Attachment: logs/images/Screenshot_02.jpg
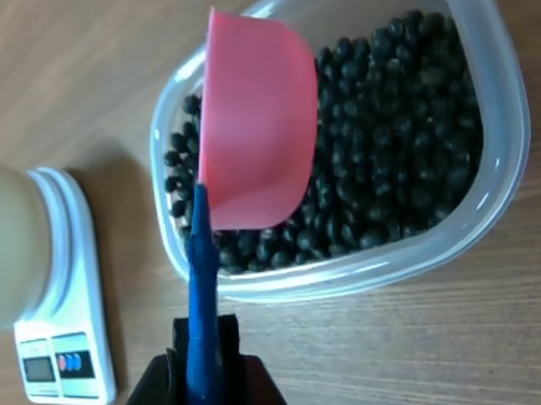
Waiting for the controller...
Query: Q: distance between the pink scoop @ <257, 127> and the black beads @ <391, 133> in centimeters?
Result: About 8.5 cm.
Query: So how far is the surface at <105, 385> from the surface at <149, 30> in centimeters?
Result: The distance is about 28.6 cm.
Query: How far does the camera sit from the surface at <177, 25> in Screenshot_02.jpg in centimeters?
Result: It's about 34.9 cm away.
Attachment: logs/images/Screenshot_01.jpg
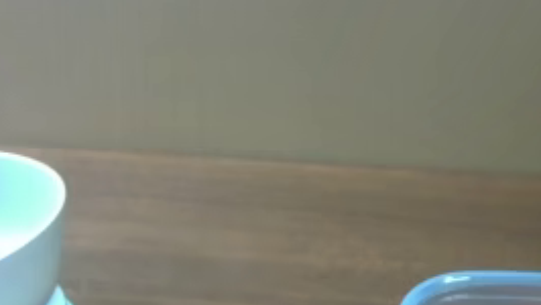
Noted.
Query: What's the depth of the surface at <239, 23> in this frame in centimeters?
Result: Estimated at 62.1 cm.
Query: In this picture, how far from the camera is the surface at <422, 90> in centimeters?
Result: That's 60.0 cm.
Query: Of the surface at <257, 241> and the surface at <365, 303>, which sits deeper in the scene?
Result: The surface at <257, 241>, I'd say.
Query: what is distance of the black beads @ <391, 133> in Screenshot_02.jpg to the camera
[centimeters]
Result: About 20.0 cm.
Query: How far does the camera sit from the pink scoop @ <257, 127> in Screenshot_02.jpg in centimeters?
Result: Its depth is about 13.4 cm.
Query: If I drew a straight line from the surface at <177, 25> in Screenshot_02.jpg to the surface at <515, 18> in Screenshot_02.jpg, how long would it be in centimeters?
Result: ~22.5 cm
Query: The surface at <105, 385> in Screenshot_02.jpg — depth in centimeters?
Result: 36.7 cm or so.
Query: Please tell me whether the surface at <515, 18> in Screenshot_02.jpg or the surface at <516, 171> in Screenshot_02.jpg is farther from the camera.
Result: Probably the surface at <515, 18> in Screenshot_02.jpg.
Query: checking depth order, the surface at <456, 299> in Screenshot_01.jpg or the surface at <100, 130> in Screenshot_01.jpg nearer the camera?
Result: Should be the surface at <456, 299> in Screenshot_01.jpg.
